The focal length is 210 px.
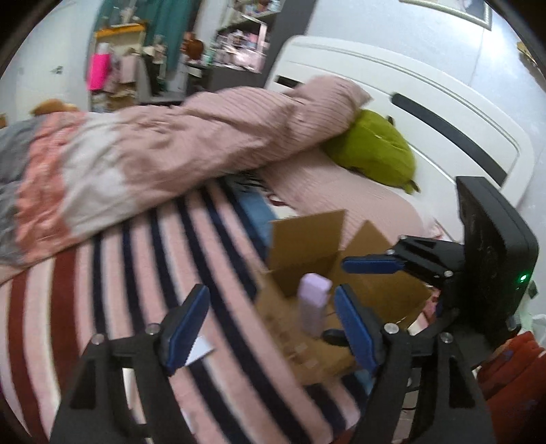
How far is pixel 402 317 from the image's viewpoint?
0.759ft

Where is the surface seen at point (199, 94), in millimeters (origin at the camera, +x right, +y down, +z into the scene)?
(-260, -492, 608)

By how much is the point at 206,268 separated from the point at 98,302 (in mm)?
213

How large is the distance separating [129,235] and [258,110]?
1.265 feet

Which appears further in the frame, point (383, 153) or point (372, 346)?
point (383, 153)

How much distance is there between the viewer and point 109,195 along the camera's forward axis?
31.6 cm

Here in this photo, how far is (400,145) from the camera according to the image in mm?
529

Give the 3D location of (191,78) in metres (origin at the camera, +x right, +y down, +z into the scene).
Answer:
(-0.835, -1.584, 1.622)

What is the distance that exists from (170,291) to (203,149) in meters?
0.29

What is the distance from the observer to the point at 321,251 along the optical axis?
0.30 metres

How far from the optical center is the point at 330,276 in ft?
1.15

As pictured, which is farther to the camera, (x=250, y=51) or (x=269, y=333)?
(x=250, y=51)

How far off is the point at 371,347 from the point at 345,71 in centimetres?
105.9

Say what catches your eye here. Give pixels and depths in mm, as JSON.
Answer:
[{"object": "green cushion", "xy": [375, 150], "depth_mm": 538}, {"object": "white paper scrap", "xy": [201, 348], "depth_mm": 250}, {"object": "white headboard", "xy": [427, 102], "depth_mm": 484}]

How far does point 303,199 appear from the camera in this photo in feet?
1.70

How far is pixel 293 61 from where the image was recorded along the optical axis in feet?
3.11

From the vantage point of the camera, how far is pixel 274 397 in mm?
228

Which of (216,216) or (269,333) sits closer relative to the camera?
(269,333)
